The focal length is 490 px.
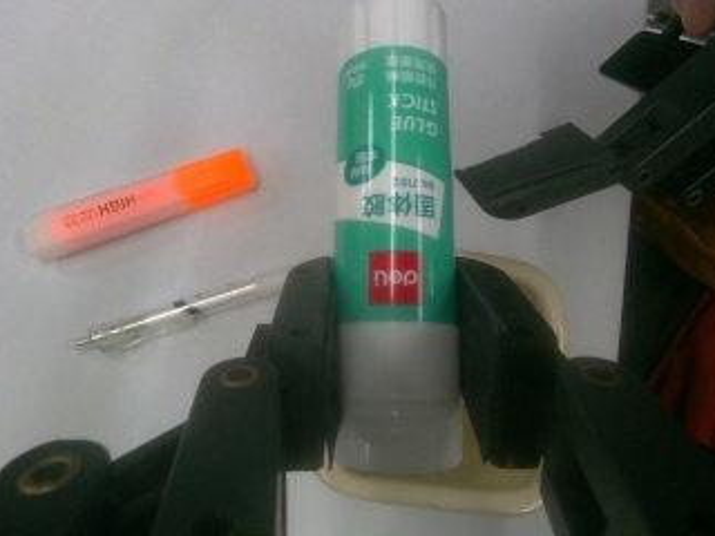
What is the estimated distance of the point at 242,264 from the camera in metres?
0.263

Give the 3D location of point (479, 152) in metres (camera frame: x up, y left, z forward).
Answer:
(0.072, -0.075, 0.302)

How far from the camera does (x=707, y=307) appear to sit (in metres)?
0.362

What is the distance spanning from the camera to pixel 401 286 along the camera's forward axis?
0.267 feet

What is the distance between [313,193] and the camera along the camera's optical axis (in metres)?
0.281

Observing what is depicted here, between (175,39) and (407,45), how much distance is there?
26.0 cm

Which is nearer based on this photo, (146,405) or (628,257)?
(146,405)

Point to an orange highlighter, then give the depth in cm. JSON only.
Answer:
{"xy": [141, 204], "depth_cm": 25.0}

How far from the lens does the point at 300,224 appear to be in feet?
0.900

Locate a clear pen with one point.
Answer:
[177,311]

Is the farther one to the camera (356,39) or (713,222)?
(713,222)

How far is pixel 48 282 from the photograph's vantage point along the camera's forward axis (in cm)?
24.7

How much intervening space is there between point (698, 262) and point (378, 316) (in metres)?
0.378

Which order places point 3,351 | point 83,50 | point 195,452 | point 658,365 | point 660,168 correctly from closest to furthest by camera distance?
point 195,452
point 660,168
point 3,351
point 83,50
point 658,365

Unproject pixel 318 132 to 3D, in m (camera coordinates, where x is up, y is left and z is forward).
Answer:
(0.082, 0.024, 0.292)

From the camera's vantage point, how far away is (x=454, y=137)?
0.995ft

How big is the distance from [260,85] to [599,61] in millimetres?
231

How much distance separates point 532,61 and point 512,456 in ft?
1.055

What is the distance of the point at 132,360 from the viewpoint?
0.242 metres
